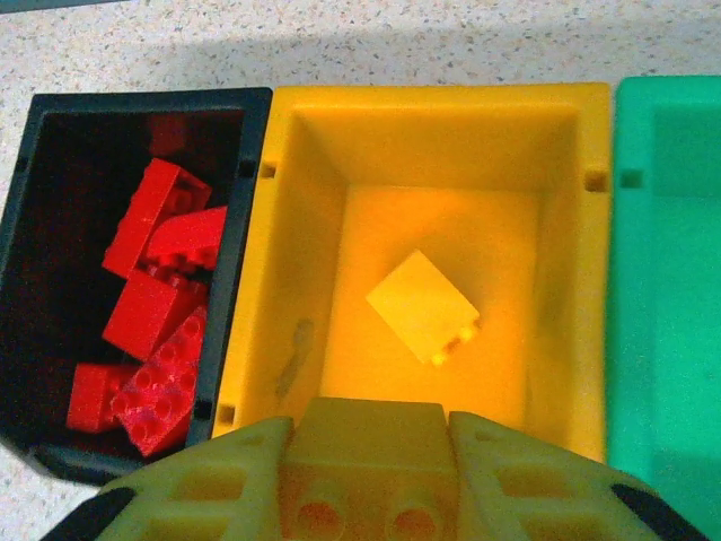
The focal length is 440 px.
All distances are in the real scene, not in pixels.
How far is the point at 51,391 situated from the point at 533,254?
0.241 meters

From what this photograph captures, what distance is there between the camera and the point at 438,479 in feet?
0.234

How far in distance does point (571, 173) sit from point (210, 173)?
0.601ft

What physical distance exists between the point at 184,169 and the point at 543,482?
0.232 meters

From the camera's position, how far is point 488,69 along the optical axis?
23.5cm

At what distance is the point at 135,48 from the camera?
29.8 centimetres

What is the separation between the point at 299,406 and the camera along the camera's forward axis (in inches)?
7.76

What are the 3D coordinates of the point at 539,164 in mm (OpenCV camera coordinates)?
(73, -43, 180)

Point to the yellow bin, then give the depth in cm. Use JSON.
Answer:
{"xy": [563, 226], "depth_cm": 15.6}

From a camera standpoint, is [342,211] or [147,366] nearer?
[147,366]

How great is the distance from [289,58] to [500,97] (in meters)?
0.164

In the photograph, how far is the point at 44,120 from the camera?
0.198m

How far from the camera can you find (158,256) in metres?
0.225

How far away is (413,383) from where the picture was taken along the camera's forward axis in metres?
0.212

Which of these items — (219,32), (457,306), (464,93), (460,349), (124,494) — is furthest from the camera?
(219,32)

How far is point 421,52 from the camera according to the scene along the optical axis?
24.7cm

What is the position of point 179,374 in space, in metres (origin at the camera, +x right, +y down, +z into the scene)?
(-0.079, 0.046, 0.193)

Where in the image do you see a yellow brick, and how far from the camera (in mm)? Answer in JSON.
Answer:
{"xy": [361, 445], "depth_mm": 79}

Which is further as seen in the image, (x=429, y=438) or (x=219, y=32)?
(x=219, y=32)
